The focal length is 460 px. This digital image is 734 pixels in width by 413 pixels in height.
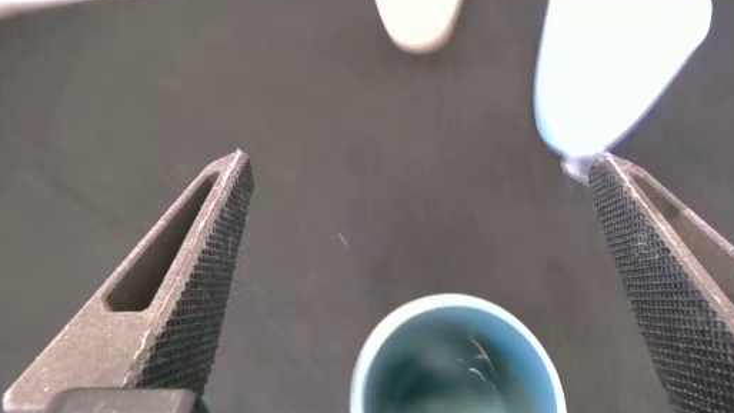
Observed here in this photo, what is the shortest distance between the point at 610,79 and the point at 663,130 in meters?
0.112

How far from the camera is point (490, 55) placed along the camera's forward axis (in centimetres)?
36.0

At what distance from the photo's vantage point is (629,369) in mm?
240

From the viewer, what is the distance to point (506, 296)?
26.8cm

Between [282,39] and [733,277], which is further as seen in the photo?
[282,39]

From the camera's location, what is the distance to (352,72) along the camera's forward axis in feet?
1.220

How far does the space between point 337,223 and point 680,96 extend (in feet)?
0.861

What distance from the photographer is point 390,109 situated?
1.141 ft

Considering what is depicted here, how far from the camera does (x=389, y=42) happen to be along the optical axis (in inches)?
15.08

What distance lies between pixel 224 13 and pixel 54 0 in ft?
0.609

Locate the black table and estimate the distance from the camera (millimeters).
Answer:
(302, 122), 353 millimeters

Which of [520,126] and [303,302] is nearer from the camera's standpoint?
[303,302]

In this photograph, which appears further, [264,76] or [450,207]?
[264,76]

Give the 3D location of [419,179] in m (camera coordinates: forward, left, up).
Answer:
(0.314, -0.036, 0.019)

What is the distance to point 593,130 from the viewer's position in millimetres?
272

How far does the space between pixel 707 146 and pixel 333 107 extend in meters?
0.263

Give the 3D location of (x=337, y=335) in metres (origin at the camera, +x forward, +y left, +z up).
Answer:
(0.269, 0.017, -0.074)

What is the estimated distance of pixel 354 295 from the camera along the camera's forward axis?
0.279 m
